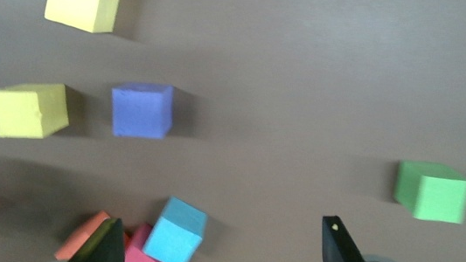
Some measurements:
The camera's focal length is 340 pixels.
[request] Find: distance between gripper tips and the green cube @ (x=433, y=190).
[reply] 36.8 cm.
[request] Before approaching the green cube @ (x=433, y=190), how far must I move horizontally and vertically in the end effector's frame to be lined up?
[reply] Right: 25.2 cm / down: 8.8 cm.
